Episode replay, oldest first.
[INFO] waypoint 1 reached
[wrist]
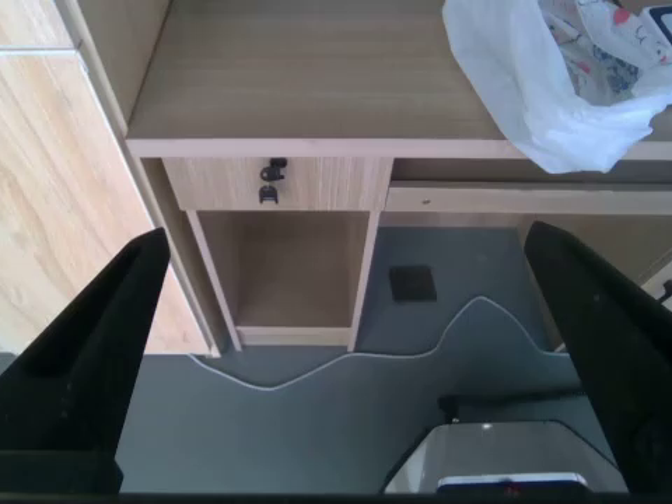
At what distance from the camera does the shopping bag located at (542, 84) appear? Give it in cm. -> 50.8 cm
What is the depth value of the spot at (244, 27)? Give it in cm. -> 69.0 cm
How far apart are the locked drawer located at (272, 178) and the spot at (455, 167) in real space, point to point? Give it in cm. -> 26.3 cm
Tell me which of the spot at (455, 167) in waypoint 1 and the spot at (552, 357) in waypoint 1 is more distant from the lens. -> the spot at (552, 357) in waypoint 1
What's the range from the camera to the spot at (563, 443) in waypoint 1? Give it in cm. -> 86.2 cm
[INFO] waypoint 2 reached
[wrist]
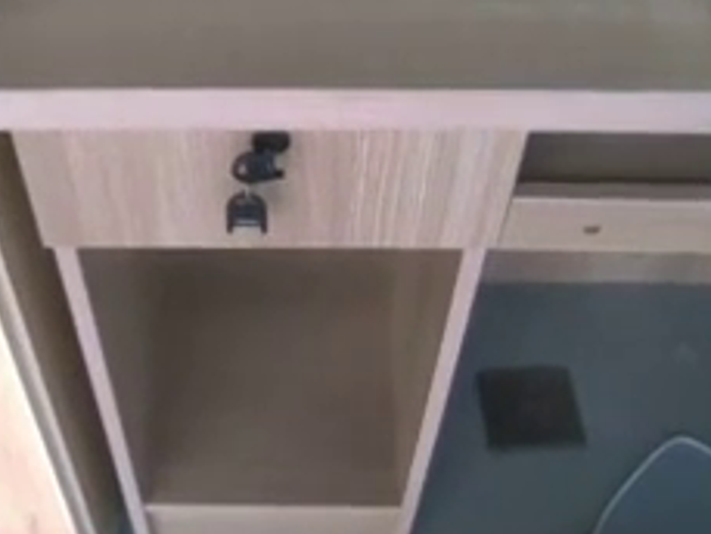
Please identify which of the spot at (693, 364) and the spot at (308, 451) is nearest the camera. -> the spot at (308, 451)
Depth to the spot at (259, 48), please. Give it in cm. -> 57.7 cm
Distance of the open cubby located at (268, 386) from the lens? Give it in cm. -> 113.3 cm
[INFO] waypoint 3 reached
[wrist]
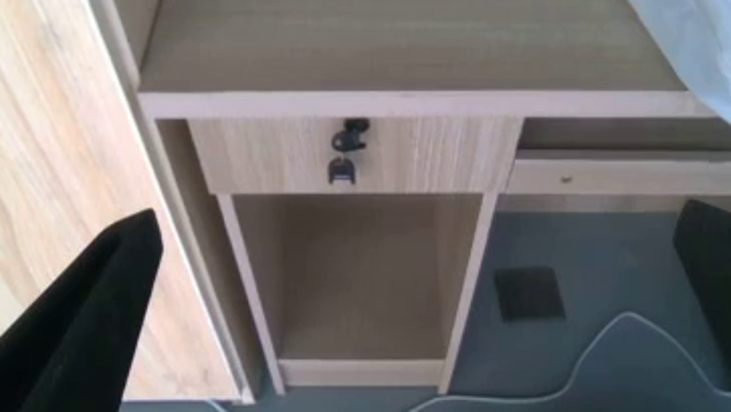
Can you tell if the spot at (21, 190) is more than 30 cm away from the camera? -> yes
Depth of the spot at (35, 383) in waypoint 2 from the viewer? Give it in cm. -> 78.0 cm
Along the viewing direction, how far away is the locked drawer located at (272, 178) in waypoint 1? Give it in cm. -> 59.3 cm
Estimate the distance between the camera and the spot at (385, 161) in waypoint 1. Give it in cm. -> 60.8 cm
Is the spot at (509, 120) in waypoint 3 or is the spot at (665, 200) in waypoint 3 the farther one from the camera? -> the spot at (665, 200) in waypoint 3
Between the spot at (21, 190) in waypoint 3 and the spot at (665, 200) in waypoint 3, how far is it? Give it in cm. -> 119.8 cm
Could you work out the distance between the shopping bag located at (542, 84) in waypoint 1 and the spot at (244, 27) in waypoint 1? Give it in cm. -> 43.2 cm
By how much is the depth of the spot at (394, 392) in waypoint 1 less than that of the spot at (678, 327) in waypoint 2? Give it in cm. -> 27.4 cm
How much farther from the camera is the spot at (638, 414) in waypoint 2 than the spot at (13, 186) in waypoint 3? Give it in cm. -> 66.1 cm
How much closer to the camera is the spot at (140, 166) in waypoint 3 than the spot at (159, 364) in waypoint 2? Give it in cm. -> 51.8 cm
